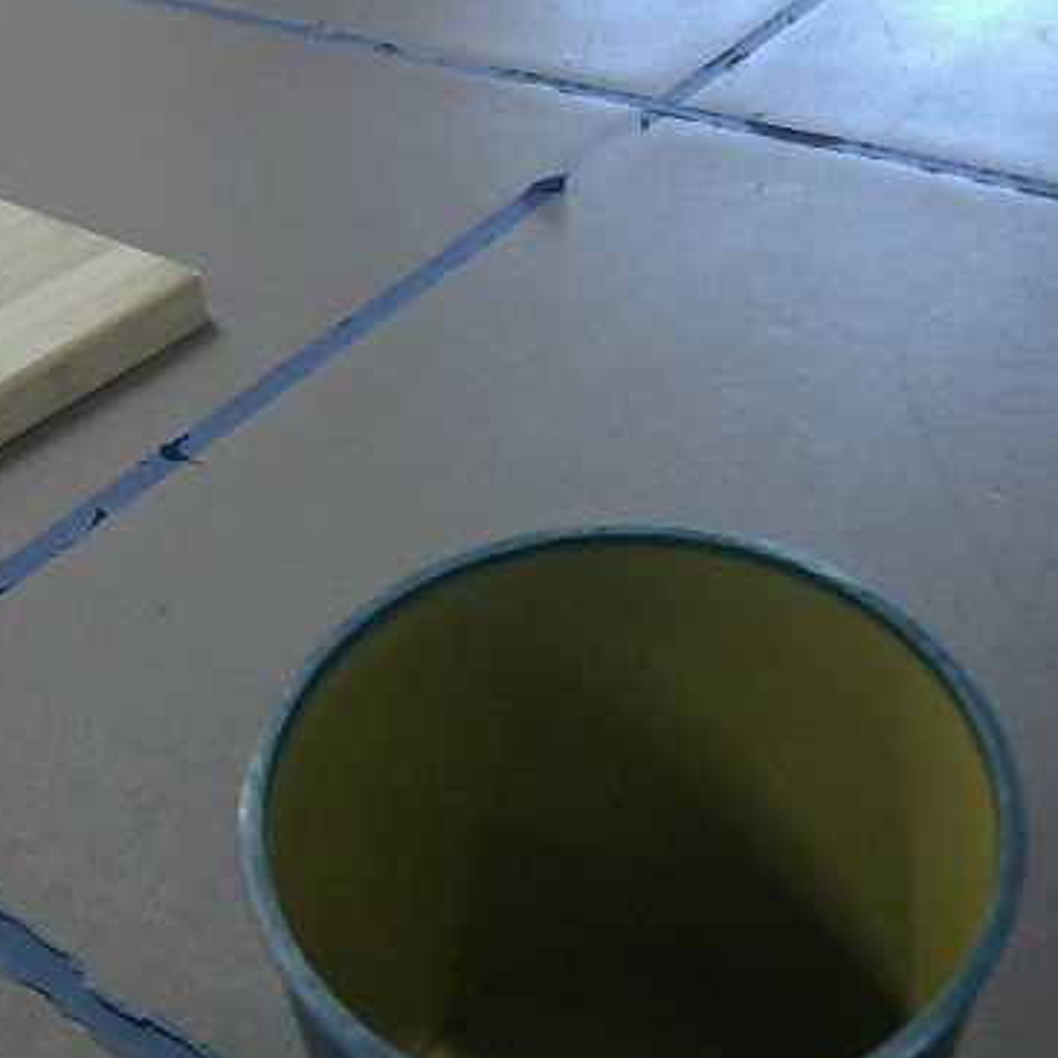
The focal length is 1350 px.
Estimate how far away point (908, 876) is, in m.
0.170
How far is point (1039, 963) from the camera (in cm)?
23.3
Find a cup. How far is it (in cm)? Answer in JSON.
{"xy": [520, 772], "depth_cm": 19.3}
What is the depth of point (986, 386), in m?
0.369
